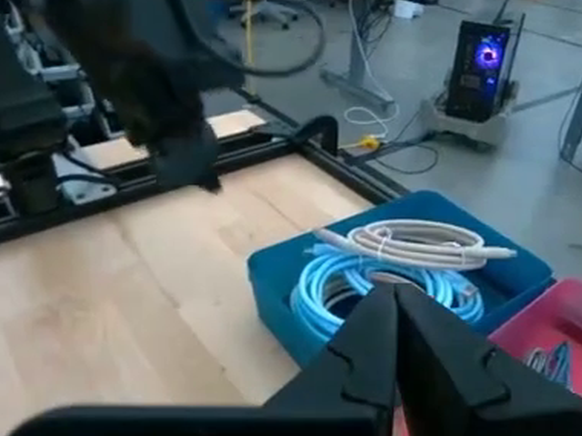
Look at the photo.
What's the camera depth reading for pixel (219, 282)?
a. 27.5 cm b. 13.7 cm c. 6.9 cm d. 55.0 cm
=> d
Which is nearest the camera out of pixel (19, 81) and pixel (523, 323)?
a. pixel (523, 323) b. pixel (19, 81)
=> a
How far does the camera sit from pixel (77, 201)?
a. 526.6 cm b. 260.3 cm c. 128.7 cm d. 63.6 cm
=> d
quick q: pixel (52, 314) under 65 cm from the cam?
a. No b. Yes
=> b
How far away does pixel (22, 390) sit from the point where this was shot?
a. 134.5 cm b. 76.9 cm c. 235.4 cm d. 43.9 cm
=> d
What's the depth to pixel (402, 259)?
a. 43.8 cm b. 78.4 cm
=> a
